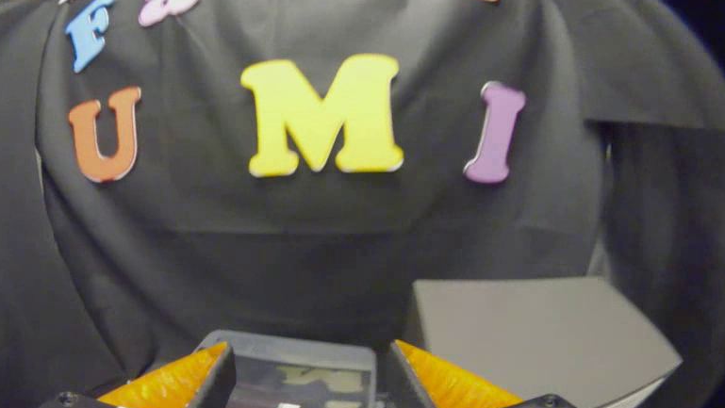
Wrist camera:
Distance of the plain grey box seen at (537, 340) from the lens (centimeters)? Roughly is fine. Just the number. 27
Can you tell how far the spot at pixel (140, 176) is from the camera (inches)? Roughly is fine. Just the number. 26
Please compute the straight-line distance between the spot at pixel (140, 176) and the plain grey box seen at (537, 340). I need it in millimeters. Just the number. 935
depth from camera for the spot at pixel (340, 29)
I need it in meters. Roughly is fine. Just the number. 0.60
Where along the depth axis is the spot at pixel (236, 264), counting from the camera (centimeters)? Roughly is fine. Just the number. 76
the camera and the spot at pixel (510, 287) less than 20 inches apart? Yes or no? Yes
